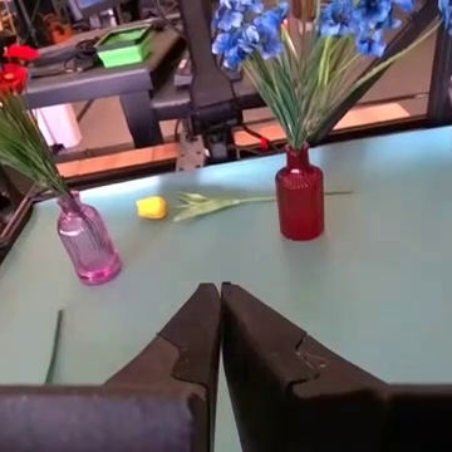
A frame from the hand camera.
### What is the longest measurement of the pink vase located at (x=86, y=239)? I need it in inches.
It's about 5.0 inches long.

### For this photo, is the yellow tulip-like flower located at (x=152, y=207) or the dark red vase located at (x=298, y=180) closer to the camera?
The dark red vase, I think.

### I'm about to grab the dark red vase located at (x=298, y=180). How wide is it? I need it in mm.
The dark red vase located at (x=298, y=180): about 57 millimetres.

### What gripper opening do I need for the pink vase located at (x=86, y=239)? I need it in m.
Approximately 0.057 metres.

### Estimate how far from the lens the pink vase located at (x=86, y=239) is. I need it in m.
The camera is 0.515 metres from the pink vase located at (x=86, y=239).

